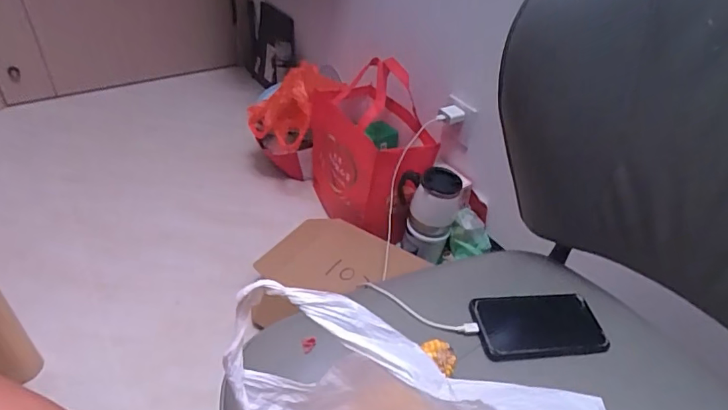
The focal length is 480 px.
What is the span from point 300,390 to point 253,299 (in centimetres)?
8.0

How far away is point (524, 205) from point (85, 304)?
2.942 feet

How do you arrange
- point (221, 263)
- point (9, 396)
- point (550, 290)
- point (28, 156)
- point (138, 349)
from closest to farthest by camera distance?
point (9, 396) → point (550, 290) → point (138, 349) → point (221, 263) → point (28, 156)

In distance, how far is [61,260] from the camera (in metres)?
1.12

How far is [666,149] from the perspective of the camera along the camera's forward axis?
479 millimetres

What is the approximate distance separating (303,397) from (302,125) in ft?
3.05

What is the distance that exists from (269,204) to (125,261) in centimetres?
37.5

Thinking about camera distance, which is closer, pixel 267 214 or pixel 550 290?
pixel 550 290

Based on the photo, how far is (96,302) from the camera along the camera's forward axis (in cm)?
100.7

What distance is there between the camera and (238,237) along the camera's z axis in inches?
45.46

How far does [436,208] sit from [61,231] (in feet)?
3.01

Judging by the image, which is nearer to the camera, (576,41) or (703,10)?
(703,10)

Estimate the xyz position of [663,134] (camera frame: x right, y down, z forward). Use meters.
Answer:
(0.295, -0.070, 0.476)

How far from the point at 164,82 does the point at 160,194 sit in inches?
23.23

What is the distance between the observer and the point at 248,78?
1.80 meters

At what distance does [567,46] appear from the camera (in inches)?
18.88

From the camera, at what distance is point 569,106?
514 millimetres

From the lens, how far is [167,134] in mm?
1479

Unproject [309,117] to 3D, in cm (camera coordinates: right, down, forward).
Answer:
(-13.2, -21.0, 116.5)

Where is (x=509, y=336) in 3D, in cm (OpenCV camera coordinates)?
(14.6, 13.2, 48.5)

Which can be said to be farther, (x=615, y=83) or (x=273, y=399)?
(x=615, y=83)

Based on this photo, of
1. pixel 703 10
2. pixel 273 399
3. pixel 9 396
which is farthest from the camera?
pixel 703 10

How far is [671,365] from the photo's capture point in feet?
1.72
